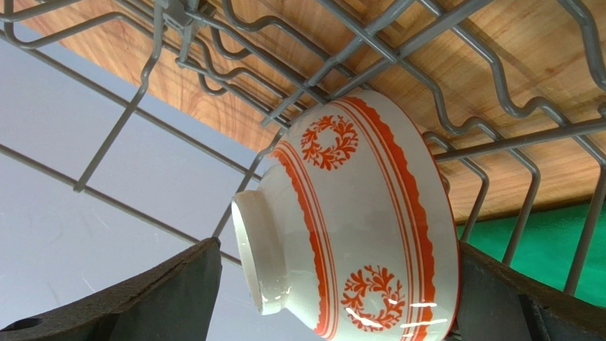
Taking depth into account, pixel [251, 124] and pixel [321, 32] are 148 mm apart.
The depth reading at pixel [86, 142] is 390 mm.
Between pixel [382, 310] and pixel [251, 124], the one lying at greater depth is pixel [251, 124].
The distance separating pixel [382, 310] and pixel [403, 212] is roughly 31 mm.
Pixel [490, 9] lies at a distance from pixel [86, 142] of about 378 mm.
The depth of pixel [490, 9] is 105 mm.
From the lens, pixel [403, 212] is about 116 mm away.
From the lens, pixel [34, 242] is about 371 mm away.
